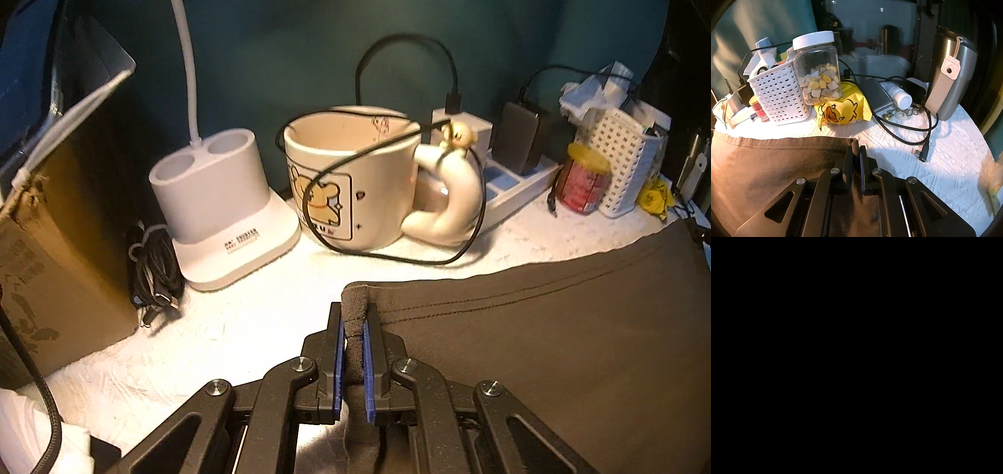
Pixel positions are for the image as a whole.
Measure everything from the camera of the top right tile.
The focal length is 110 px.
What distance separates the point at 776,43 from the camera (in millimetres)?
138

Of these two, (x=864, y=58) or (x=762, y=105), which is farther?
(x=864, y=58)

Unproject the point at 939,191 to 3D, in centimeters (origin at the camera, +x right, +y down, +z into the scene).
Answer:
(10.8, 9.2, 9.1)

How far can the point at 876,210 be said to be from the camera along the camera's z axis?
85 mm

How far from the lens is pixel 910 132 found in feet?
0.53

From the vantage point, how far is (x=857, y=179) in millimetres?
109

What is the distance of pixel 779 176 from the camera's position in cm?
10.8

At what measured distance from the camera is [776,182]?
0.10m

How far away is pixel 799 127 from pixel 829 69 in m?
0.11

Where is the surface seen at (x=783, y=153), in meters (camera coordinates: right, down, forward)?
(-0.101, 0.049, 0.129)

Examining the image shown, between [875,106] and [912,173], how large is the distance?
0.12 m

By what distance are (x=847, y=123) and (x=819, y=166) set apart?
0.257 ft

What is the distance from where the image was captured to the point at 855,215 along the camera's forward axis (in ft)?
0.27

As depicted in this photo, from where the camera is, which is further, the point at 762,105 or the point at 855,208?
the point at 762,105

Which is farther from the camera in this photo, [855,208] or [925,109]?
[925,109]

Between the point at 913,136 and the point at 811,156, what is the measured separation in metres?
0.15

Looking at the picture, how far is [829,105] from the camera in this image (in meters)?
0.16
